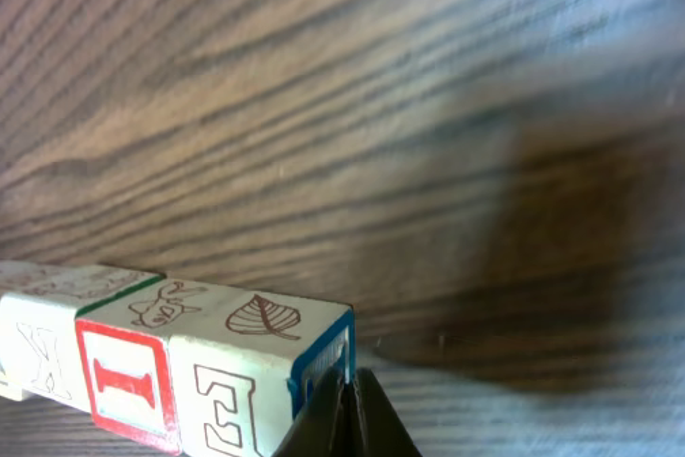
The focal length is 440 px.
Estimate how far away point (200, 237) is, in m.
0.122
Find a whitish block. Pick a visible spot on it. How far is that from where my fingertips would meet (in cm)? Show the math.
Where the fingertips would meet: pixel (343, 392), depth ~ 9.5 cm
Whitish block: pixel (41, 308), depth ~ 11.0 cm
Ahead = object depth - fingertip depth = 11.0 - 9.5 = 1.5 cm
Right of the fingertips ~ -7.6 cm
Down from the fingertips ~ -1.5 cm
Distance = sqrt(ahead**2 + right**2 + down**2) = sqrt(1.5**2 + (-7.6)**2 + (-1.5)**2) = 7.9 cm
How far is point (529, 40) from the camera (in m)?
0.079
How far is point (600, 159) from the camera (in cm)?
7.9
